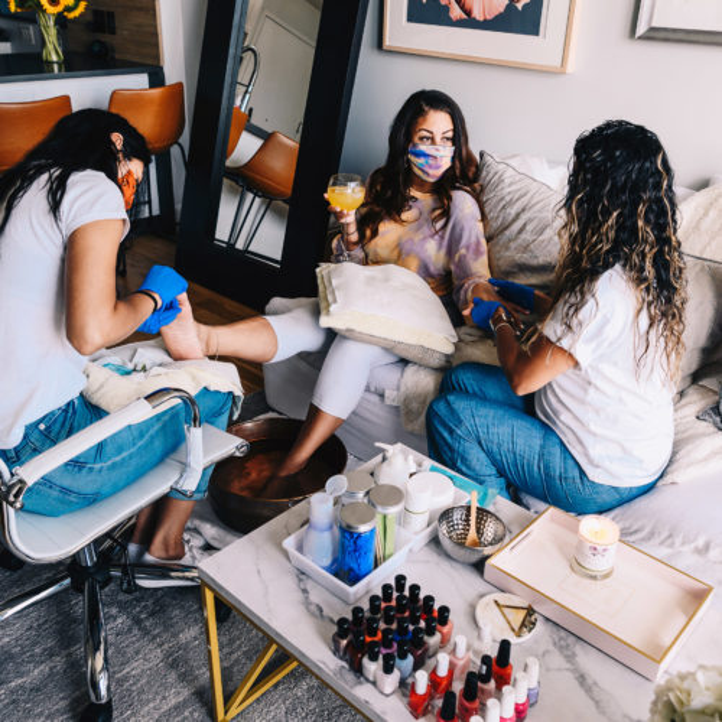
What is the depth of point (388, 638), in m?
1.03
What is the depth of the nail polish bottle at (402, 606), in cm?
110.0
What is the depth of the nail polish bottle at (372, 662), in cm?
101.9
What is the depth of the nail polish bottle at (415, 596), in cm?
110.0
